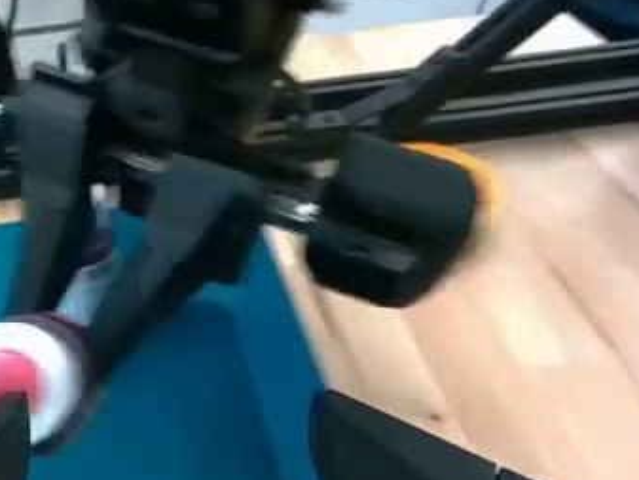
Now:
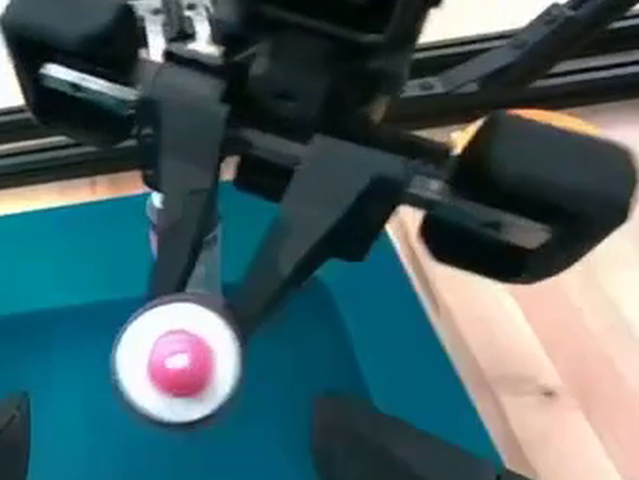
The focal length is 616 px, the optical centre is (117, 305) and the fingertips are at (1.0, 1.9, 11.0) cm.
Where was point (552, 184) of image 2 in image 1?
[402, 206]
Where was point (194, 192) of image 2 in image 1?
[55, 210]
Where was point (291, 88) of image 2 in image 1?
[151, 106]
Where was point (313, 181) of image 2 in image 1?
[171, 199]
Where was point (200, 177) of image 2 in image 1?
[61, 195]
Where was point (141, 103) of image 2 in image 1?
[2, 120]
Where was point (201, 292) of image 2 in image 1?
[63, 314]
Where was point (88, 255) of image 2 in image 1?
out of view
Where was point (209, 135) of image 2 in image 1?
[69, 152]
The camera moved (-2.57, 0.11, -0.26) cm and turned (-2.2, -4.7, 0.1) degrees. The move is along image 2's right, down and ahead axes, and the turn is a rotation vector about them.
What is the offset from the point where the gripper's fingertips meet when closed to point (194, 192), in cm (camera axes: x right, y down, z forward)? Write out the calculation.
Match in image 1: (55, 210)
Lens distortion: small
Corrected for the turn = (55, 210) rotated by (2.2, 4.7, -0.1) degrees = (105, 186)
Parallax in x = 105 - 194 = -89 px
Pixels from centre = 105 - 117 = -12 px
Depth = (focal length · move right - pixels from centre · move ahead) / parallax = (616 · (-2.57) - (-12) · (-0.26)) / (-89) = (-1583.12 - 3.12) / (-89) = -1586.24 / (-89) = 17.8 cm
Right of the camera = (x - centre x) · depth / focal length = (194 - 117) · 17.8 / 616 = 2.2 cm
Down from the camera = (y - centre y) · depth / focal length = (192 - 305) · 17.8 / 616 = -3.3 cm
Offset = (right, down, depth) - fingertips = (2.2, -3.3, 17.8) - (1.0, 1.9, 11.0) = (1.2, -5.2, 6.8) cm
Is that point where the fingertips would close? no
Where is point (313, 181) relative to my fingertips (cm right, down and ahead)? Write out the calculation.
Match in image 1: (171, 199)
Lens distortion: small
Corrected for the turn = (171, 199) rotated by (2.2, 4.7, -0.1) degrees = (223, 173)
Parallax in x = 223 - 313 = -90 px
Pixels from centre = 223 - 117 = 106 px
Depth = (focal length · move right - pixels from centre · move ahead) / parallax = (616 · (-2.57) - 106 · (-0.26)) / (-90) = (-1583.12 - (-27.56)) / (-90) = -1555.56 / (-90) = 17.3 cm
Right of the camera = (x - centre x) · depth / focal length = (313 - 117) · 17.3 / 616 = 5.5 cm
Down from the camera = (y - centre y) · depth / focal length = (181 - 305) · 17.3 / 616 = -3.5 cm
Offset = (right, down, depth) - fingertips = (5.5, -3.5, 17.3) - (1.0, 1.9, 11.0) = (4.5, -5.4, 6.3) cm
Is that point where the fingertips would close? no
